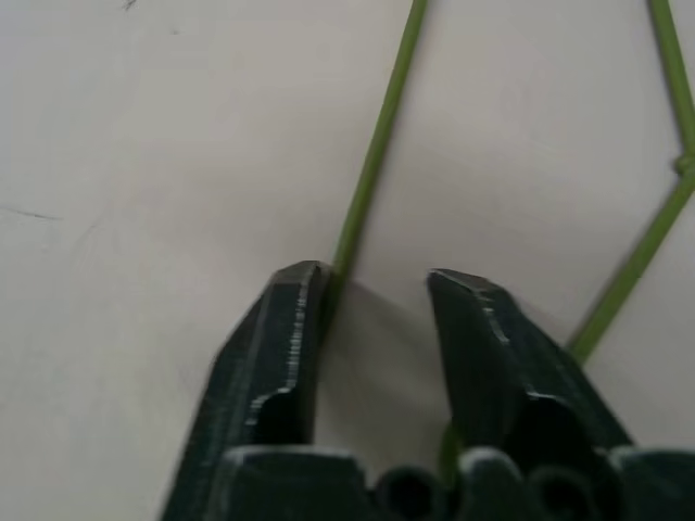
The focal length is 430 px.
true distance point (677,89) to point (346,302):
10.9 cm.
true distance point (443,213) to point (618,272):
4.5 cm.
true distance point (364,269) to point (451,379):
3.5 cm.
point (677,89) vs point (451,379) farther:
Point (677,89).
